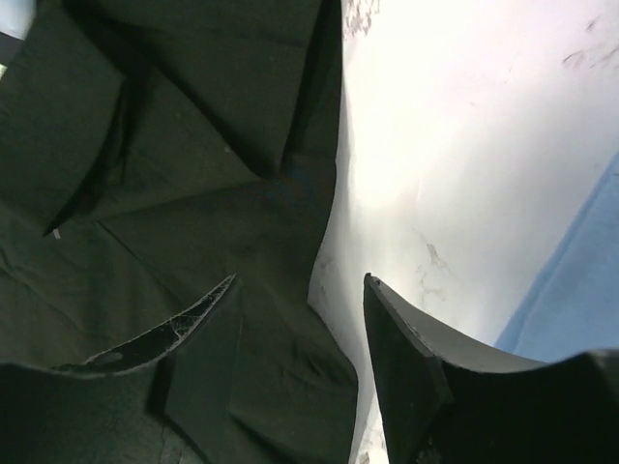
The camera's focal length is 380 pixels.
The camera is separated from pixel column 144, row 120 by 8.1 inches.
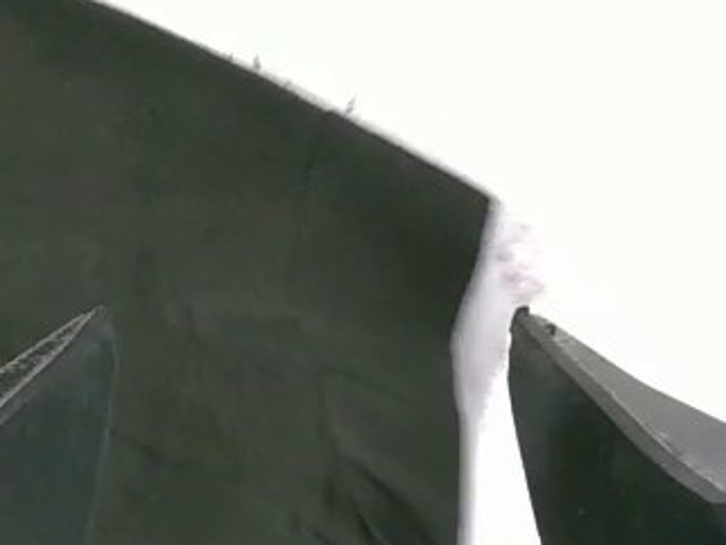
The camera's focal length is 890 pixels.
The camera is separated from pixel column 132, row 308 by 8.8 inches.
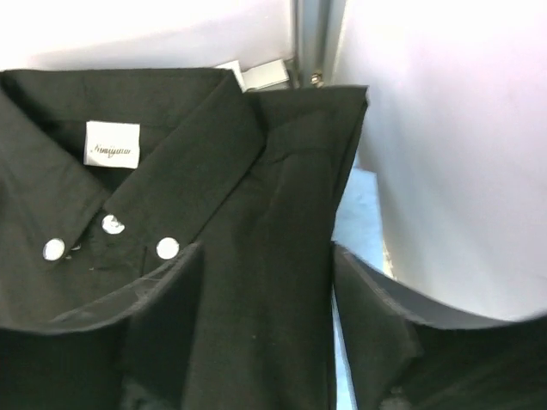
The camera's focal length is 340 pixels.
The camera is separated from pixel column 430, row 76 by 6.0 inches.
